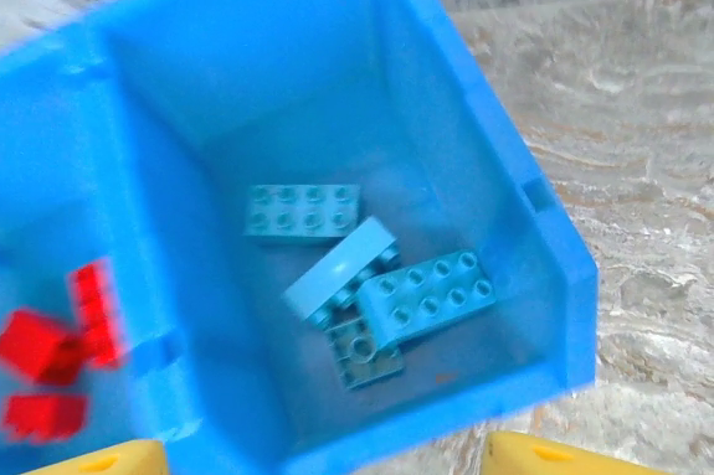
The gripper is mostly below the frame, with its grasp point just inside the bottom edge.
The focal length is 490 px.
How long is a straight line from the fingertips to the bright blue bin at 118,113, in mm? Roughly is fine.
182 mm.
